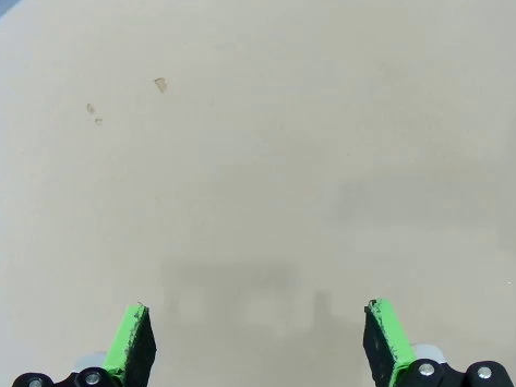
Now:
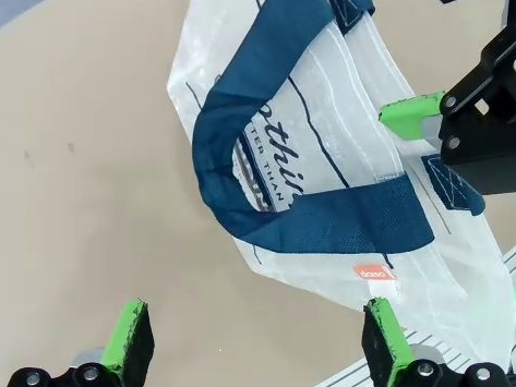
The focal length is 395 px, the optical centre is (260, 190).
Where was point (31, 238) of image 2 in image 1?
[98, 237]
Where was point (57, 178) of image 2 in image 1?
[140, 134]
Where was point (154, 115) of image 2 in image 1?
[288, 22]
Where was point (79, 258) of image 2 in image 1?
[181, 265]
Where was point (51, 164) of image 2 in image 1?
[131, 114]
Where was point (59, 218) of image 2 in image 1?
[145, 198]
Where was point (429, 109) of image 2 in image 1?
moved
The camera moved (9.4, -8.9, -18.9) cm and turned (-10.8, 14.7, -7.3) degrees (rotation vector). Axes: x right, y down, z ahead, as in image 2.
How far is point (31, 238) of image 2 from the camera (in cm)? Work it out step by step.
Same point in image 1: (98, 237)
Lens distortion: too large to triangulate
Depth ≈ 41.8 cm
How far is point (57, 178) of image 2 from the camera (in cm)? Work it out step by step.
Same point in image 1: (140, 134)
Lens distortion: too large to triangulate
Depth ≈ 42.1 cm
